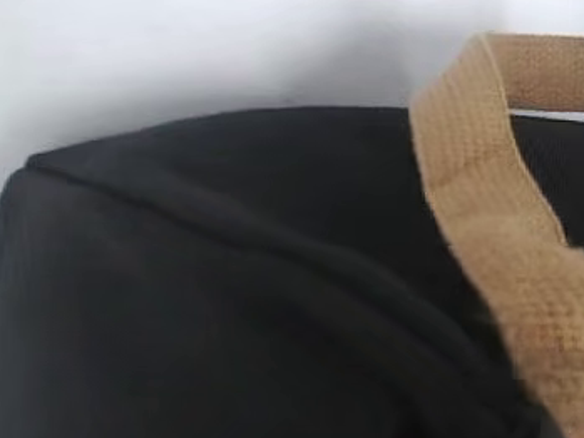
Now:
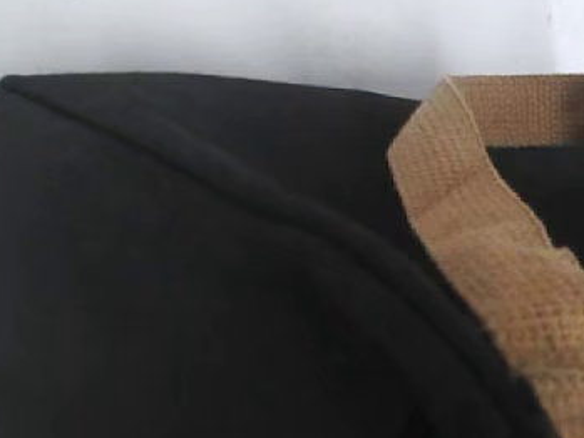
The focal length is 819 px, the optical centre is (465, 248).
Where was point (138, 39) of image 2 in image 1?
[208, 82]
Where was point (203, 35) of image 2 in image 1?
[277, 81]
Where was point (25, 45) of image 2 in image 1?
[89, 85]
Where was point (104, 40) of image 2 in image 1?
[173, 83]
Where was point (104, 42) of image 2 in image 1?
[173, 85]
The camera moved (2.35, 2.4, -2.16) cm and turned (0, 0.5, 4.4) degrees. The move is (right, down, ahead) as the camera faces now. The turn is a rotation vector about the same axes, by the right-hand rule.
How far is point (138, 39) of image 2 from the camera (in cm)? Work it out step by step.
Same point in image 1: (208, 82)
Lens distortion: small
Without the rotation = (208, 82) rotated by (0, -0.5, -4.4) degrees = (188, 102)
Shift in y = 102 - 39 = 63 px
Pixels from centre = 102 - 248 = -146 px
Depth = (focal length * move down - pixels from centre * move ahead) / shift = (819 * 2.4 - (-146) * (-2.16)) / 63 = (1965.6 - 315.36) / 63 = 1650.24 / 63 = 26.2 cm
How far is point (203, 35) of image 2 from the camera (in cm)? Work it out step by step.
Same point in image 1: (277, 81)
Lens distortion: small
Without the rotation = (277, 81) rotated by (0, -0.5, -4.4) degrees = (257, 96)
Shift in y = 96 - 35 = 61 px
Pixels from centre = 96 - 248 = -152 px
Depth = (focal length * move down - pixels from centre * move ahead) / shift = (819 * 2.4 - (-152) * (-2.16)) / 61 = (1965.6 - 328.32) / 61 = 1637.28 / 61 = 26.8 cm
